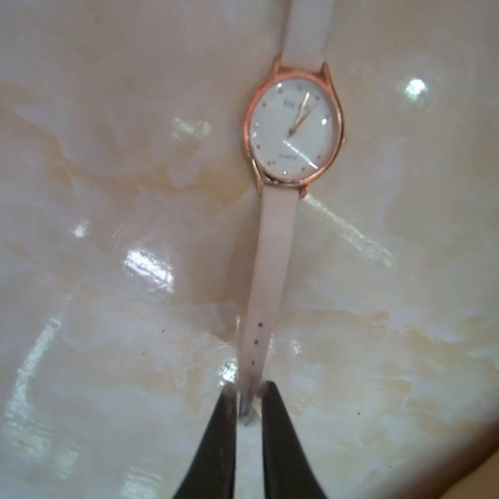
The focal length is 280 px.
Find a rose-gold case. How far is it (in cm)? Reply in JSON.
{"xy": [281, 73], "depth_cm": 8.3}
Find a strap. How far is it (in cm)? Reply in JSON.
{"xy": [309, 58], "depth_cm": 8.3}
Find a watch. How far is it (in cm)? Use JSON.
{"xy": [292, 130], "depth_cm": 8.7}
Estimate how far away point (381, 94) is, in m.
0.09
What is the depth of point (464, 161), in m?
0.10
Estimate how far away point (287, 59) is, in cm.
8.3
